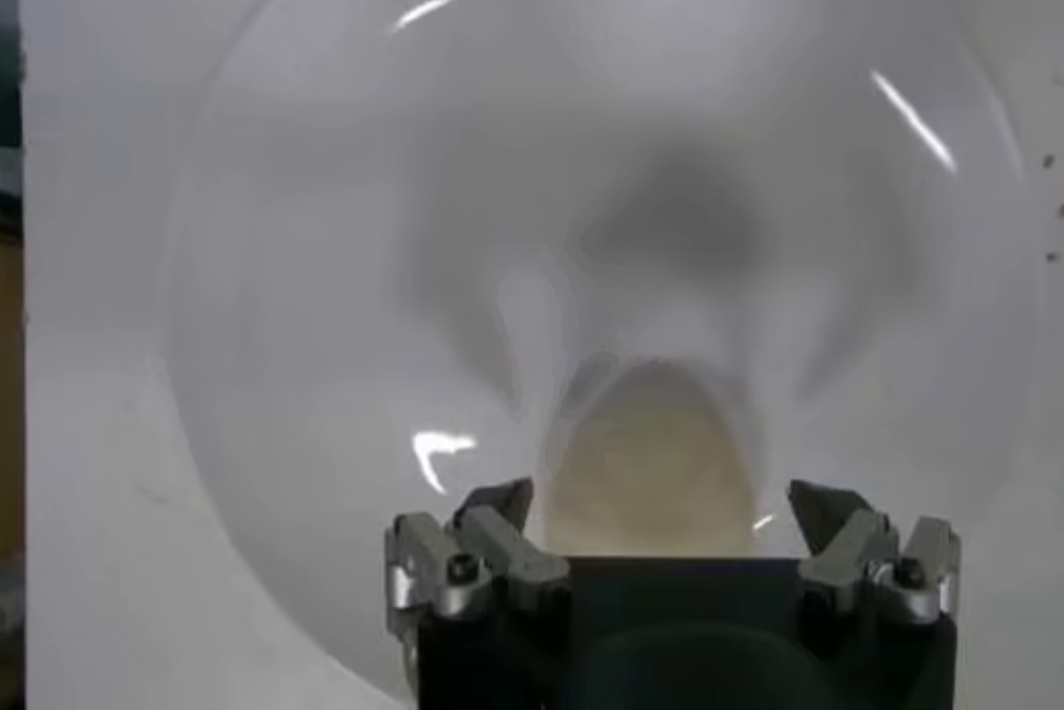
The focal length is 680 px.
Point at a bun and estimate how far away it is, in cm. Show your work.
Position in the image: (645, 457)
Opposite edges: (560, 457), (743, 461)
Size in pixels = sqrt((743 - 560)**2 + (461 - 457)**2) = 183 px
Physical size ~ 7.3 cm
Depth = focal length * physical size / size in pixels = 680 * 7.3 / 183 = 27.1 cm
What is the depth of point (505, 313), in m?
0.260
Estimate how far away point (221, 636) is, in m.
0.260
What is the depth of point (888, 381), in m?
0.274
